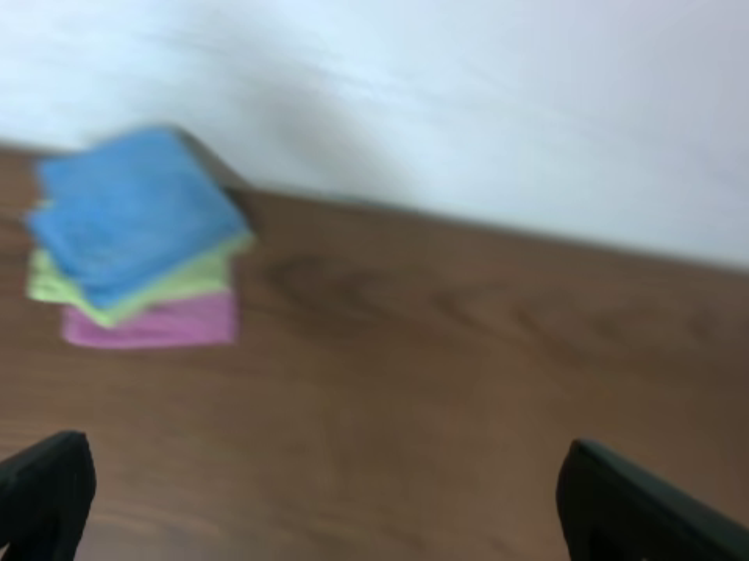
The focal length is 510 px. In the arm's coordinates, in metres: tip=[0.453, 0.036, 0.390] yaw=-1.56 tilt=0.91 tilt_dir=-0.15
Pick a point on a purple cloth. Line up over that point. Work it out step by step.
Purple cloth: at (188, 321)
Where the gripper would land: (229, 504)
Gap right in the image ~ -0.053 m
Gap up in the image ~ 0.163 m
Image right, in the arm's axes = (cos(yaw), sin(yaw)) = (cos(-1.56), sin(-1.56)) = (0.011, -1.000)
Image up, in the arm's axes = (-sin(yaw), cos(yaw)) = (1.000, 0.011)
Move = gap right * image right + gap up * image up = -0.053 * (0.011, -1.000) + 0.163 * (1.000, 0.011) = (0.162, 0.055) m
Target = tip + move = (0.453, 0.036) + (0.162, 0.055) = (0.615, 0.091) m
Length of the move = sqrt(0.162**2 + 0.055**2) = 0.171 m
Already lined up (within 0.02 m)? 0.171 >= 0.02, so no
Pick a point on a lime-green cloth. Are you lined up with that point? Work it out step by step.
Lime-green cloth: at (198, 278)
Where the gripper would land: (229, 504)
Gap right in the image ~ -0.047 m
Gap up in the image ~ 0.199 m
Image right, in the arm's axes = (cos(yaw), sin(yaw)) = (cos(-1.56), sin(-1.56)) = (0.011, -1.000)
Image up, in the arm's axes = (-sin(yaw), cos(yaw)) = (1.000, 0.011)
Move = gap right * image right + gap up * image up = -0.047 * (0.011, -1.000) + 0.199 * (1.000, 0.011) = (0.198, 0.049) m
Target = tip + move = (0.453, 0.036) + (0.198, 0.049) = (0.651, 0.085) m
Length of the move = sqrt(0.198**2 + 0.049**2) = 0.204 m
Lined up (within 0.02 m)? 0.204 >= 0.02, so no
